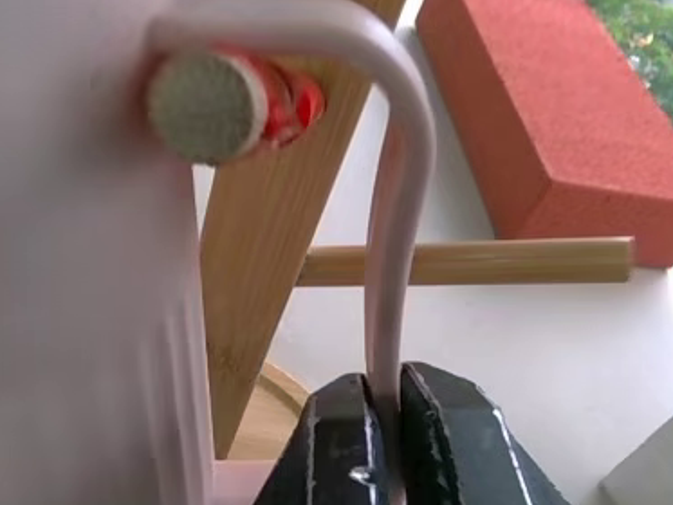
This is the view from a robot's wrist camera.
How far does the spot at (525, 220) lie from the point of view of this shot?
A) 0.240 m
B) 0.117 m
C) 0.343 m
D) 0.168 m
C) 0.343 m
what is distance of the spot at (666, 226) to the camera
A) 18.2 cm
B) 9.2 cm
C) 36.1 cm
C) 36.1 cm
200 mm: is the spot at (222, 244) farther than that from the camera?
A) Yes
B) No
B) No
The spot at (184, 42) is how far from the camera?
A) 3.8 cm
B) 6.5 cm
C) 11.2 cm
B) 6.5 cm
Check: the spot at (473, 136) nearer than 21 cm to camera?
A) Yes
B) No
B) No
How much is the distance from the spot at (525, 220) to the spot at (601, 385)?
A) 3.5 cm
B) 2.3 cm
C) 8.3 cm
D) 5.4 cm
C) 8.3 cm
